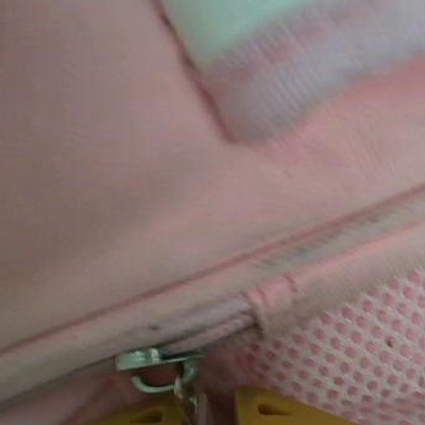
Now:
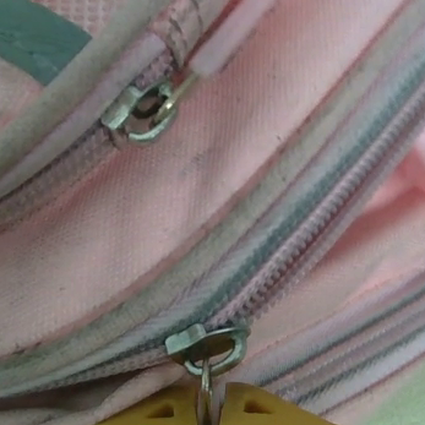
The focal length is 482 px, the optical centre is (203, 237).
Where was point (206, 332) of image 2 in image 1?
moved
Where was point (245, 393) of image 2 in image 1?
on the gripper
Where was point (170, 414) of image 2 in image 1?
on the gripper
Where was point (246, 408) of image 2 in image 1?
on the gripper
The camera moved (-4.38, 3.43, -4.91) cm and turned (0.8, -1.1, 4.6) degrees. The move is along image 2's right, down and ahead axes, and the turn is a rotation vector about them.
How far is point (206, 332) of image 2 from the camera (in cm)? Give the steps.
Match in image 1: it moved, so can't triangulate
Estimated depth ≈ 8.0 cm
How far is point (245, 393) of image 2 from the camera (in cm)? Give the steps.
Match in image 1: it moves with the camera, so can't triangulate
Estimated depth ≈ 8.6 cm
